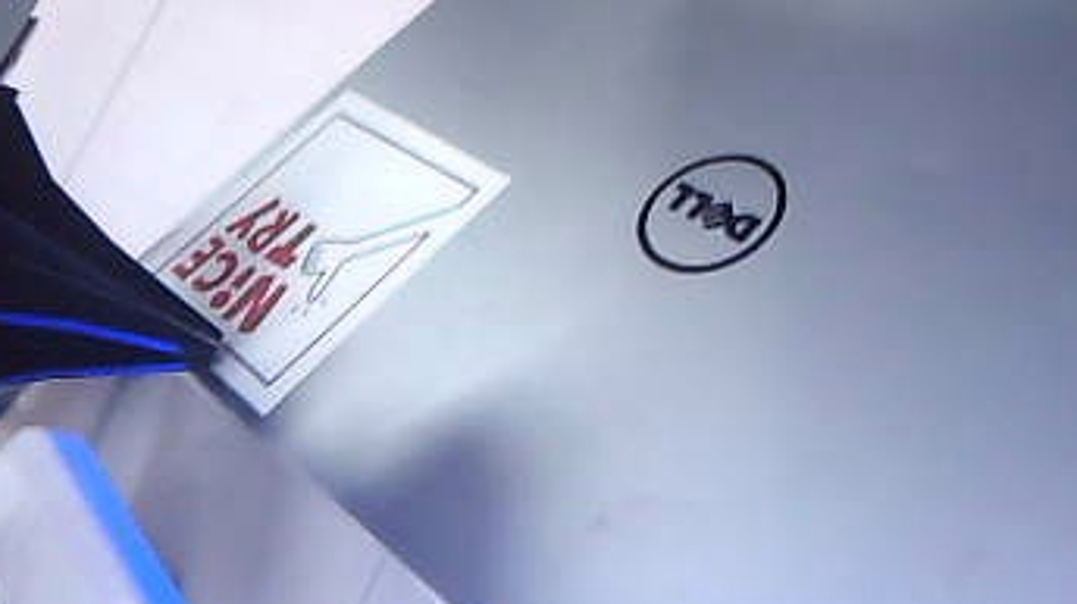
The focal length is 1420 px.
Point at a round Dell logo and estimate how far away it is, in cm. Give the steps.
Location: (712, 214)
Opposite edges: (640, 214), (781, 214)
Apparent size = 781 - 640 = 141 px
Real size ≈ 4.0 cm
Depth = focal length × real size / apparent size = 1420 × 4.0 / 141 = 40.3 cm
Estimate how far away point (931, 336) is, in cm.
33.1
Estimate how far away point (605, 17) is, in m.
0.447
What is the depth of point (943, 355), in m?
0.326
